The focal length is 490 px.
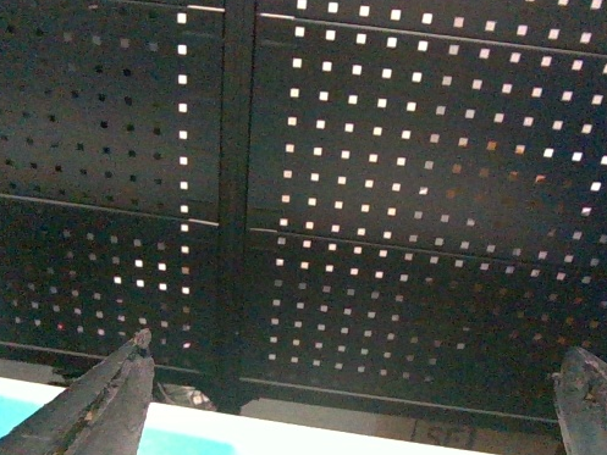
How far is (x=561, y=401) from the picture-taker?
9.6cm

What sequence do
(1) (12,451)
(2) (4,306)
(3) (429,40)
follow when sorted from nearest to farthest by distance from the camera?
(1) (12,451), (3) (429,40), (2) (4,306)

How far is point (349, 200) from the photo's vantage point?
0.666 metres

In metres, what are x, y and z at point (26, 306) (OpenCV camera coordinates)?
(-0.456, 0.131, 0.804)

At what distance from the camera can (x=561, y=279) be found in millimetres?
687

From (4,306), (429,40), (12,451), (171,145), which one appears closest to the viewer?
(12,451)

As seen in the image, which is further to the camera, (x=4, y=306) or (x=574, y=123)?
(x=4, y=306)

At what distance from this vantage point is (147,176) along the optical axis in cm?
68.4

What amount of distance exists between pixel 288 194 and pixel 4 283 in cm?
49.1

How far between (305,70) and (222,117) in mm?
123

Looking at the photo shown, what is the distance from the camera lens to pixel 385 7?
56.0 cm

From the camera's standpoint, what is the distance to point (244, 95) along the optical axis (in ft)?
2.032

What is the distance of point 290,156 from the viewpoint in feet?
2.124

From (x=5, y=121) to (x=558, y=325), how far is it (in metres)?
0.837

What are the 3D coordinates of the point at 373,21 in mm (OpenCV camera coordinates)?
(80, -237, 567)

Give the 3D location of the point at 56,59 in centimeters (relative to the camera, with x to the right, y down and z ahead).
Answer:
(-31.0, -21.2, 62.5)

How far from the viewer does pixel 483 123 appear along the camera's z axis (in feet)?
1.984

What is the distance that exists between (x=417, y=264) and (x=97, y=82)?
1.615ft

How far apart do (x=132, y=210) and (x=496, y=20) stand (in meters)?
0.532

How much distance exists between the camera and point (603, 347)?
2.362 feet

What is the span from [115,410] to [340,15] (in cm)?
56.3

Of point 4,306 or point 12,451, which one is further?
point 4,306

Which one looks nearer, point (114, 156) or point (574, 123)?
point (574, 123)
